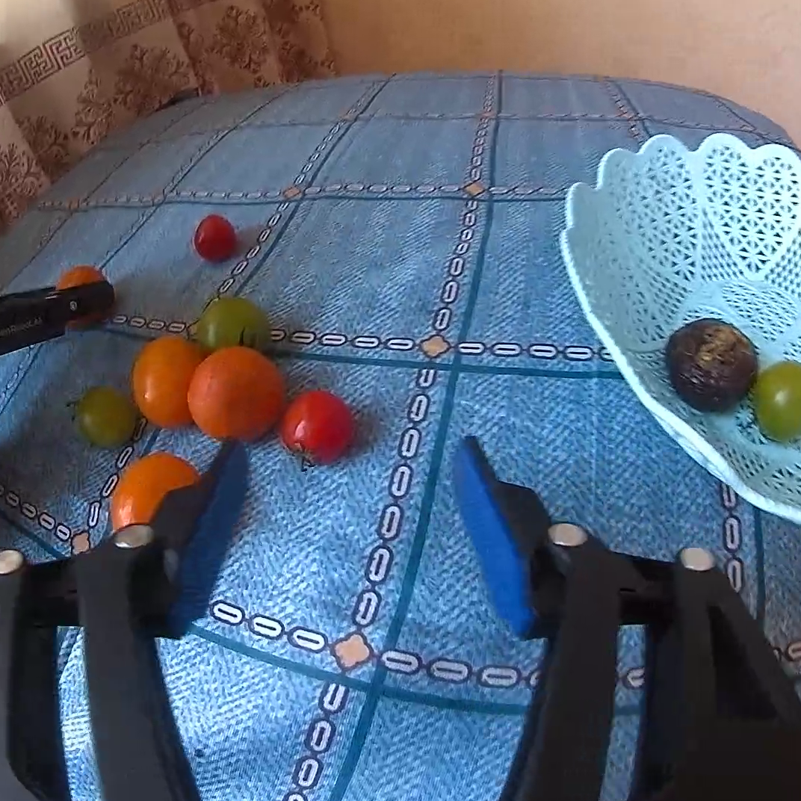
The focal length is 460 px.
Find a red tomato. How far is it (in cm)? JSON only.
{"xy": [316, 424], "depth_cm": 16.3}
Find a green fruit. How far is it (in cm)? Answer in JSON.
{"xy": [104, 414], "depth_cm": 18.8}
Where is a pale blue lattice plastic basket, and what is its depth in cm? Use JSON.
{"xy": [678, 234], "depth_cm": 18.7}
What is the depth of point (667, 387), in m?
0.14
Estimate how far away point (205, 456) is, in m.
0.19
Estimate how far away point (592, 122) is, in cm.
30.9
